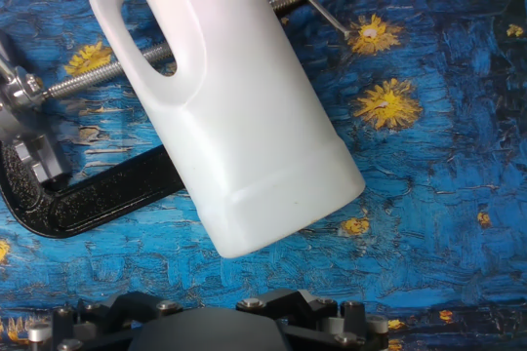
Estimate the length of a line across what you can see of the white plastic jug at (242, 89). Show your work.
Actual size ≈ 11.8 cm
Endpoints: (158, 133), (298, 61)
Apparent size = √((298 - 158)² + (133 - 61)²) = 157 px
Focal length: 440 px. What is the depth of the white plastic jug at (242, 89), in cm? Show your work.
Depth = focal length · actual size / apparent size = 440 · 11.8 / 157 = 33.1 cm
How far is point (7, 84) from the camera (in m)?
0.353
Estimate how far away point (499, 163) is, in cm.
42.3
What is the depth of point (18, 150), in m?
0.372
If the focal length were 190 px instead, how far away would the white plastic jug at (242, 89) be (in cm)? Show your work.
Depth = focal length · actual size / apparent size = 190 · 11.8 / 157 = 14.3 cm
